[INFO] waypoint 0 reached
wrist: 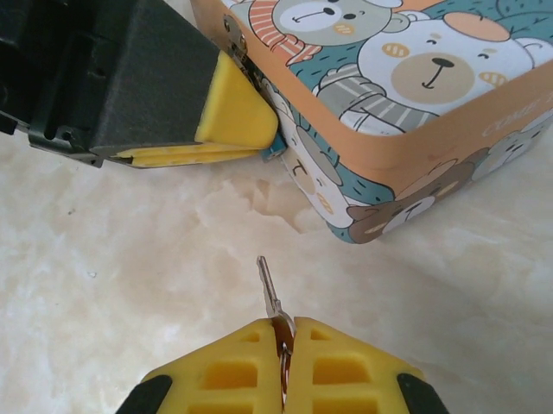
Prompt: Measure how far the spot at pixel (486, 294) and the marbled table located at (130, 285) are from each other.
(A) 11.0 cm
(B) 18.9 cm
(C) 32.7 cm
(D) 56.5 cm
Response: B

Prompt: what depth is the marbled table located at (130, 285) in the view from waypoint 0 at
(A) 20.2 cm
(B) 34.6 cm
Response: A

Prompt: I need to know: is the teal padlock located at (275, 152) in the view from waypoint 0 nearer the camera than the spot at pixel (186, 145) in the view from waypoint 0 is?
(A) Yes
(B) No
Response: B

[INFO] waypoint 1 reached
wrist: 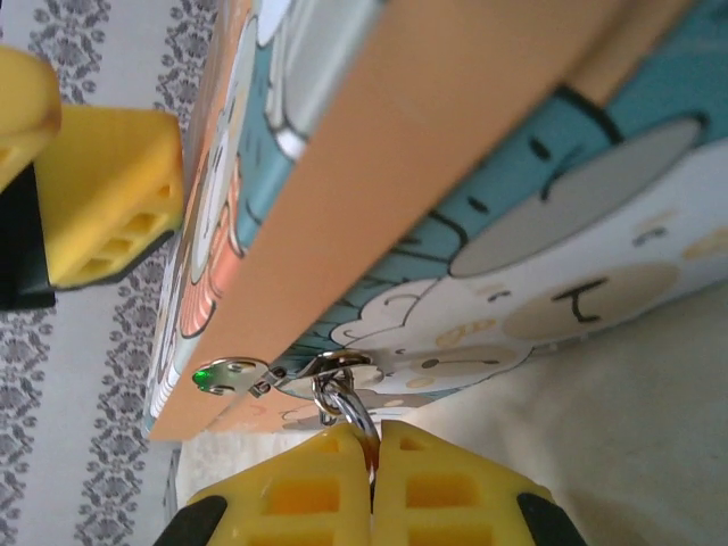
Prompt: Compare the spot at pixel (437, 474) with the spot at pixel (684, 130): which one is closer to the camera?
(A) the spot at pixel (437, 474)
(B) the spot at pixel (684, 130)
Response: B

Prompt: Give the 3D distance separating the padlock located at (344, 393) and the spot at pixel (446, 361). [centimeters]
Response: 2.3 cm

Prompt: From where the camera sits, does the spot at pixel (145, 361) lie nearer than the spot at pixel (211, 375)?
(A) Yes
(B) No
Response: B

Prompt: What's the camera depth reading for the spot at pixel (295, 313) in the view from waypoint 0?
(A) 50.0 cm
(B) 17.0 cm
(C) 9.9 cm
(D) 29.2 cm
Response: B

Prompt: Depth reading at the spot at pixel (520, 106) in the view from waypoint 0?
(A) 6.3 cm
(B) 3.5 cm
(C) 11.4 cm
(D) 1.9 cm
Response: C

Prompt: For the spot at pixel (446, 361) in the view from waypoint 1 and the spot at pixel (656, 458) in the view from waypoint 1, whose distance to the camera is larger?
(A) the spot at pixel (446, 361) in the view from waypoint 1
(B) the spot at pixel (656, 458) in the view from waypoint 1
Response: A

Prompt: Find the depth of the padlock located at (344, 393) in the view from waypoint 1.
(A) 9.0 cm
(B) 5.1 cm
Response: A

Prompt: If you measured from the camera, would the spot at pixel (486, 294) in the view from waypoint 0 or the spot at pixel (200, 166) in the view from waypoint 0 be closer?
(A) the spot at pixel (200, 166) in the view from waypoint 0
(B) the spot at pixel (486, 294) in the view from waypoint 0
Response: B

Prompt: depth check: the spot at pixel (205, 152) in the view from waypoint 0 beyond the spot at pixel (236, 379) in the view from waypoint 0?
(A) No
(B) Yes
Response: B

